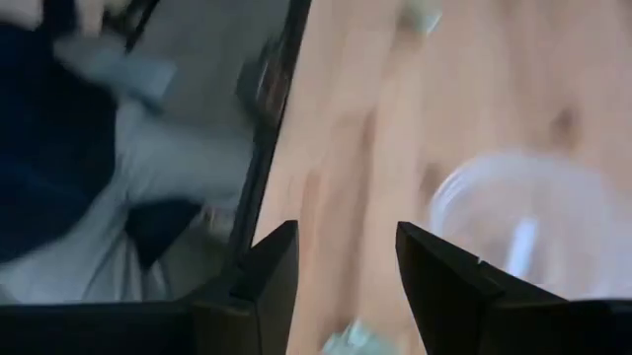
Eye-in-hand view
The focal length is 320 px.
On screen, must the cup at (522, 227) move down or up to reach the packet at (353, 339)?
down
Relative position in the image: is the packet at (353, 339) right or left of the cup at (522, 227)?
left
